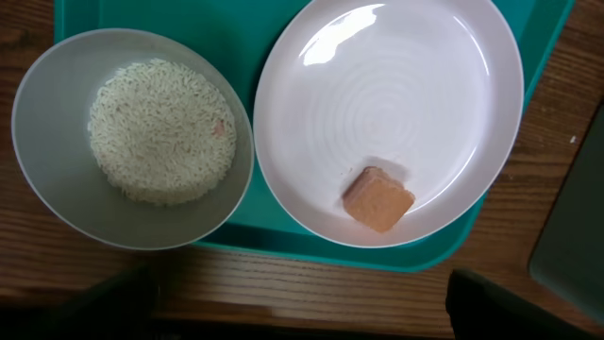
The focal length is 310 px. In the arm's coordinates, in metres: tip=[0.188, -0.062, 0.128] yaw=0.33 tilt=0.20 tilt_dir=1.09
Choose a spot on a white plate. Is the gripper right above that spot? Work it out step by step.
White plate: pixel (391, 89)
Going straight down, the gripper lands at: (275, 164)
Error right in the picture ≈ 0.083 m
Error up in the picture ≈ 0.050 m
Picture right, in the arm's axes = (cos(yaw), sin(yaw)) = (cos(0.33), sin(0.33)) = (0.946, 0.324)
Picture up, in the arm's axes = (-sin(yaw), cos(yaw)) = (-0.324, 0.946)
Move = error right × picture right + error up × picture up = 0.083 × (0.946, 0.324) + 0.050 × (-0.324, 0.946) = (0.062, 0.074) m
New position = tip + move = (0.188, -0.062) + (0.062, 0.074) = (0.250, 0.012) m
Length of the move = √(0.062² + 0.074²) = 0.097 m
Lined up (within 0.02 m)? 0.097 ≥ 0.02, so no
